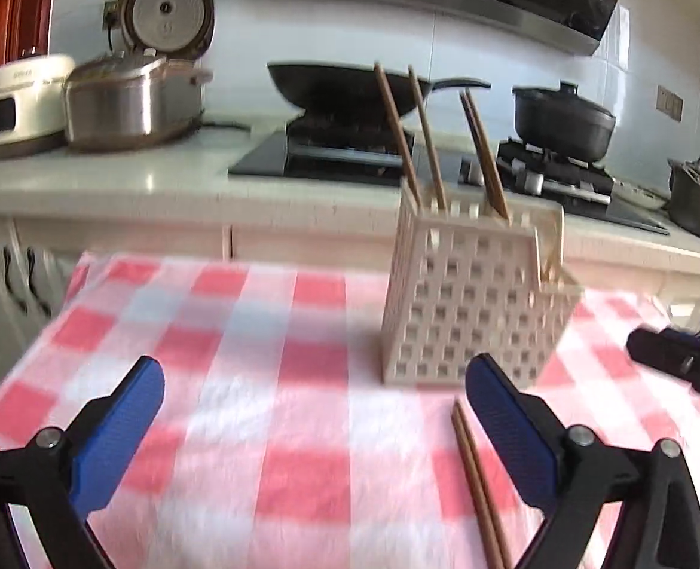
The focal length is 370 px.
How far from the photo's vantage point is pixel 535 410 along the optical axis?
8.2cm

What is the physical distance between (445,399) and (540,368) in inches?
3.48

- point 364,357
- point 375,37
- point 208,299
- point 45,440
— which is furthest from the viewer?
point 375,37

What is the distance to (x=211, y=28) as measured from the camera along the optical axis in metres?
0.674

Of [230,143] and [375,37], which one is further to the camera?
[375,37]

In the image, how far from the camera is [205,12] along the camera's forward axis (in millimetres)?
640

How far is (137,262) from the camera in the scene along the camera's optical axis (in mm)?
412

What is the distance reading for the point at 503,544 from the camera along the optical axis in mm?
172

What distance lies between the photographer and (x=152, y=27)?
0.646 meters

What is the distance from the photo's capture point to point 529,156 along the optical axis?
639 millimetres

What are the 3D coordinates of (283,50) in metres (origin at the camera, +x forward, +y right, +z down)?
(0.797, -0.159, -0.596)

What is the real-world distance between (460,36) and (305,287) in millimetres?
838

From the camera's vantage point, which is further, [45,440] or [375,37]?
[375,37]

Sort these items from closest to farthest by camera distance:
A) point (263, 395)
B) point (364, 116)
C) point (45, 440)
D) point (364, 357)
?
point (45, 440) < point (263, 395) < point (364, 357) < point (364, 116)

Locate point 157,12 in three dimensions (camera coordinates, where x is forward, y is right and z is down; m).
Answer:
(0.617, -0.451, -0.652)

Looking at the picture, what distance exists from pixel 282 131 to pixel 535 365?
0.768m

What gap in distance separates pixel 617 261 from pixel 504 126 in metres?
0.633

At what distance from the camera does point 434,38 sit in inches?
31.32

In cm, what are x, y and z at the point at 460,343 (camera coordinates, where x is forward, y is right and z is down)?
(26.8, 8.4, 4.5)

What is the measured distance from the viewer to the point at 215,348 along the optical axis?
0.308 meters

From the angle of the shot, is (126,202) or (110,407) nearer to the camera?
(110,407)

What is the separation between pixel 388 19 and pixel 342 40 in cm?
13.8

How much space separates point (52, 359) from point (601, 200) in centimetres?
91.6
